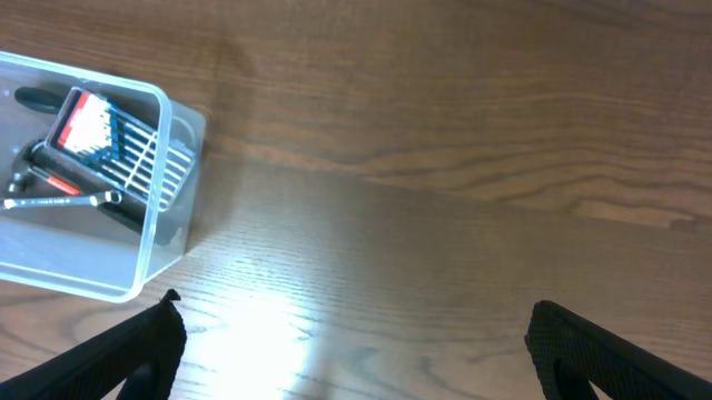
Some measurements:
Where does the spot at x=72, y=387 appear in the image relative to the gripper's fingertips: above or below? below
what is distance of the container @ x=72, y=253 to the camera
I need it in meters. 0.396 metres
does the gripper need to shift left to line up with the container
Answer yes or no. yes
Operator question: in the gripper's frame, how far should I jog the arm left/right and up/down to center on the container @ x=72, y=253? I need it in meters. 0.312 metres to the left; 0.149 metres down
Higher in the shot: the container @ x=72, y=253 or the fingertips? the container @ x=72, y=253
